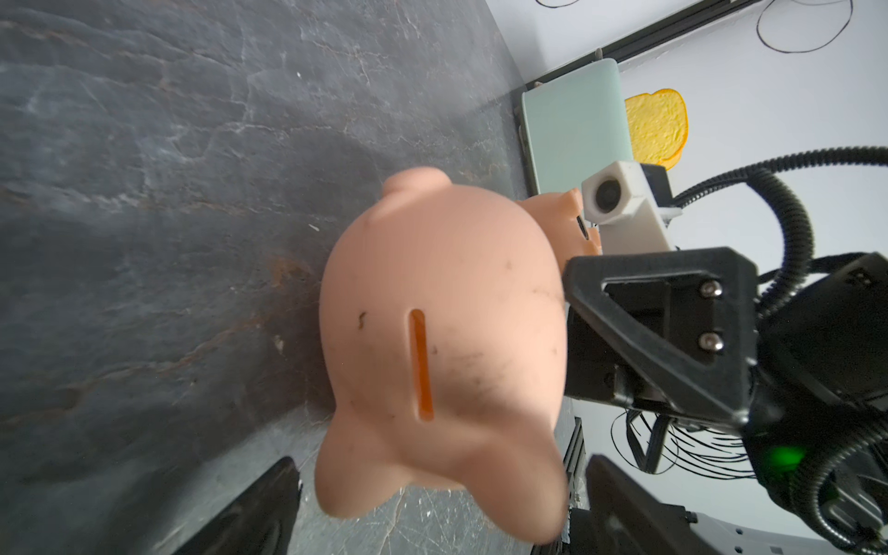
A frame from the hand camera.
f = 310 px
move to the peach-tan piggy bank at <445, 336> in tool frame = right by 0 cm, then up by 3 cm, then forward by 1 cm
